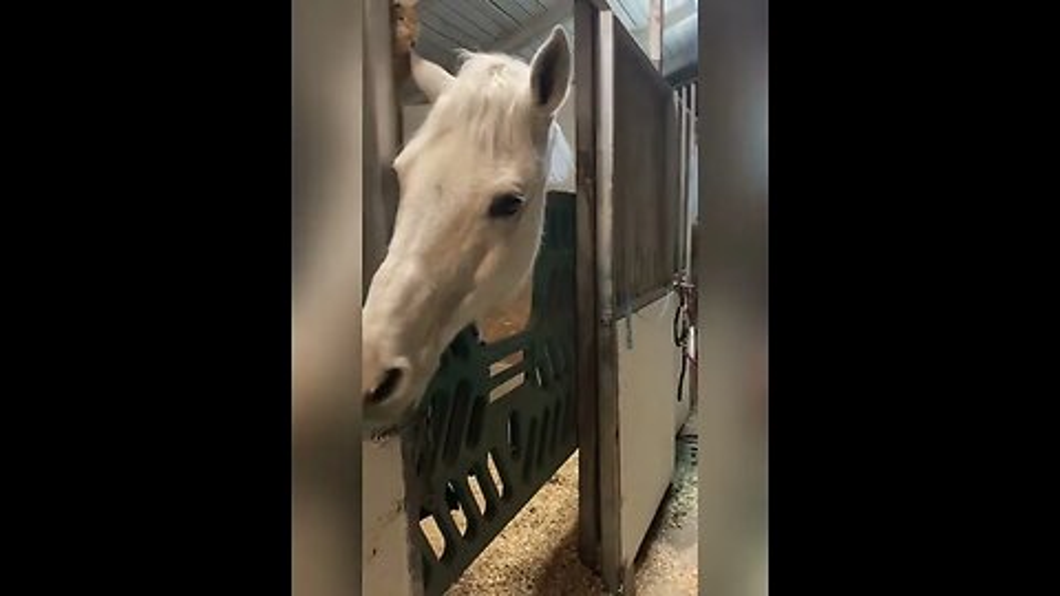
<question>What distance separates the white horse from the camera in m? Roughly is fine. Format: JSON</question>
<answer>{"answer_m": 1.6}</answer>
